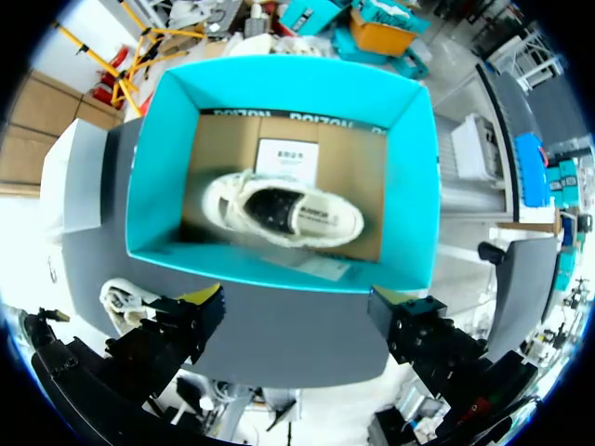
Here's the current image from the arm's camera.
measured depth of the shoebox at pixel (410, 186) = 0.263 meters.
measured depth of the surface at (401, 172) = 0.291 meters.
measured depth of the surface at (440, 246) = 0.354 meters.
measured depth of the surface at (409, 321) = 0.066 meters.
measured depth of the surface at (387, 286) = 0.200 meters.
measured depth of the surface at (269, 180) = 0.254 meters.
